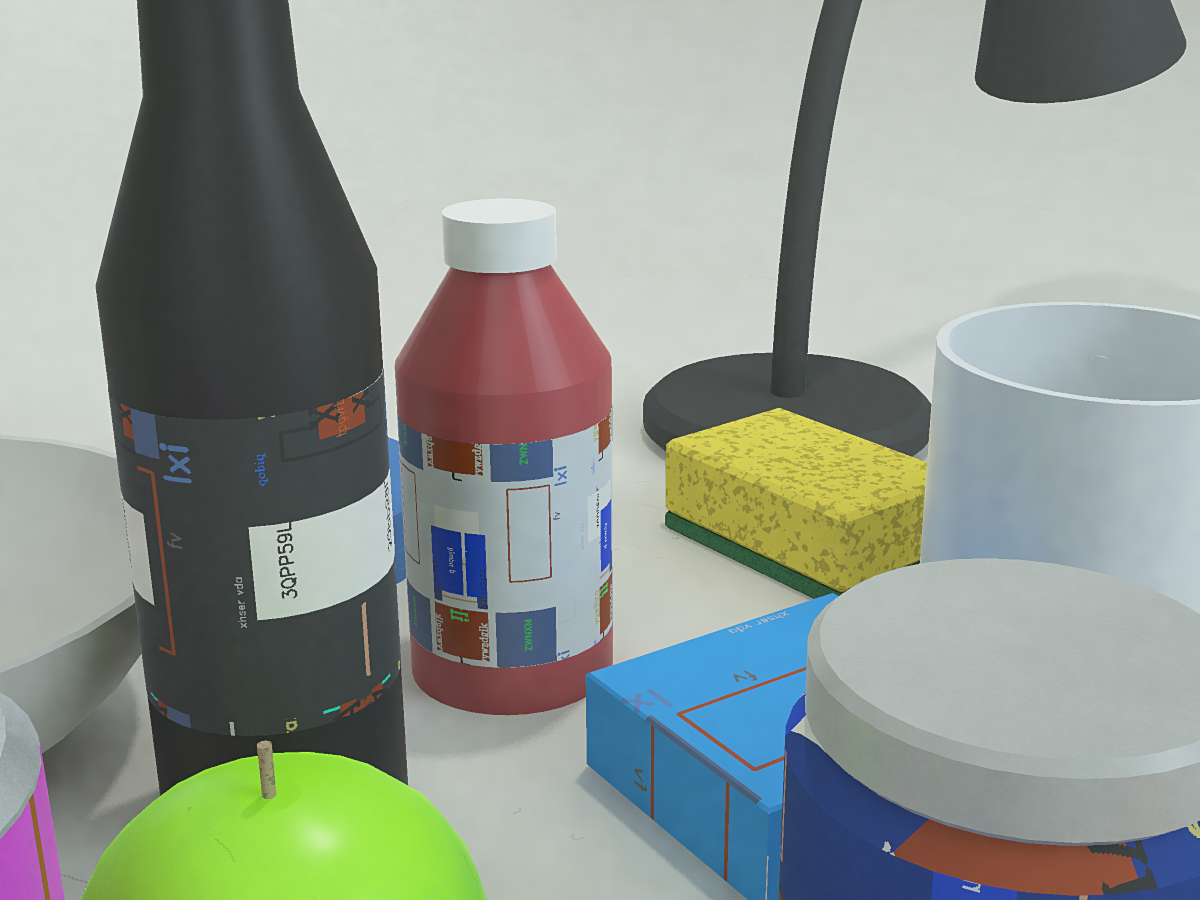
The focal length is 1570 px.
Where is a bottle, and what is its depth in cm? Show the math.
Location: (506, 472)
Edge pixels: (501, 199), (507, 714)
Span in pixels = √((507 - 501)² + (714 - 199)²) = 515 px
True span ≈ 14.1 cm
Depth = focal length · true span / span in pixels = 1570 · 14.1 / 515 = 43.0 cm
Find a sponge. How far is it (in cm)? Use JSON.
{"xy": [797, 500], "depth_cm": 49.4}
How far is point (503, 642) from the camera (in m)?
0.425
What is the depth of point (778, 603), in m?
0.496
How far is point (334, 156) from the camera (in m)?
1.216
